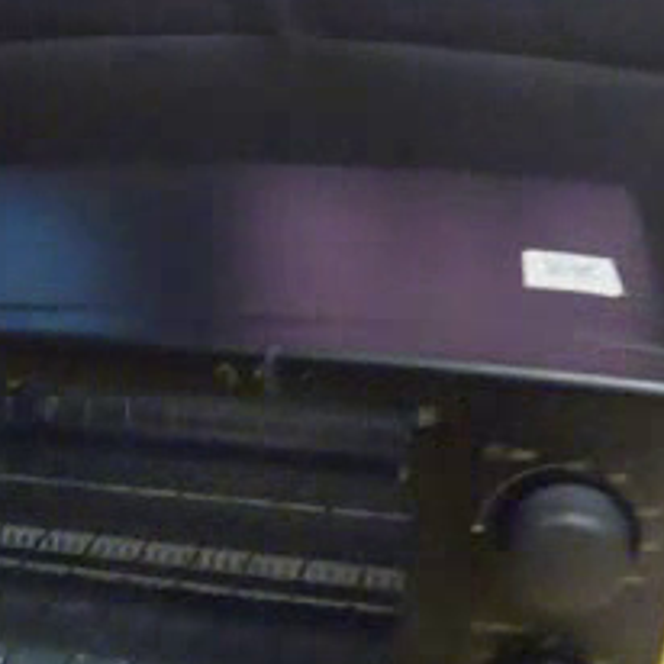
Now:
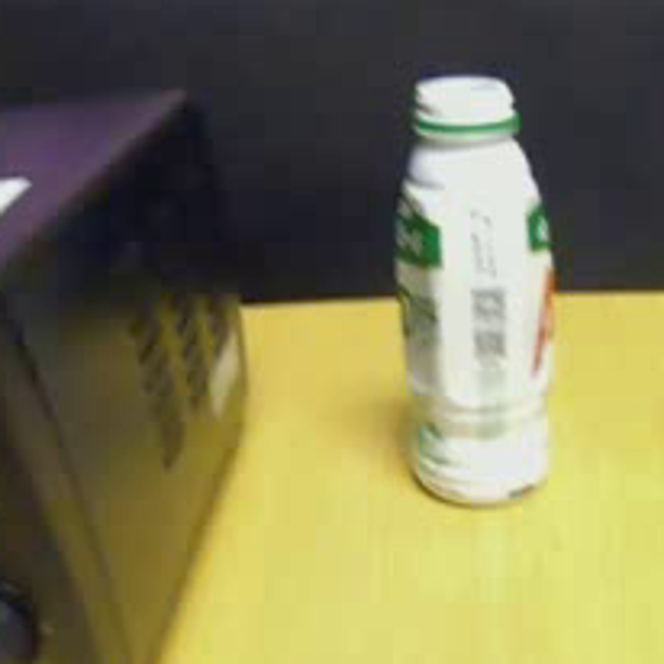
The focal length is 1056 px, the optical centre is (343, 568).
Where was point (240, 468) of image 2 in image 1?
hidden
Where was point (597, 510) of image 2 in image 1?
out of view
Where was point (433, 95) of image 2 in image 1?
out of view
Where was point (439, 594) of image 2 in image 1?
out of view
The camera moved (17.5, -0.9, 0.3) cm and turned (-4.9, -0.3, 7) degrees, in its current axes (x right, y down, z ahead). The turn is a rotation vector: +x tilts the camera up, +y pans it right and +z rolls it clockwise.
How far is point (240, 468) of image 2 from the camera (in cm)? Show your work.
Match in image 1: hidden, so can't triangulate
Depth by eye ≈ 50.7 cm
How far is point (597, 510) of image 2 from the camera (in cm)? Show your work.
Match in image 1: out of view, so can't triangulate
Depth by eye ≈ 45.4 cm
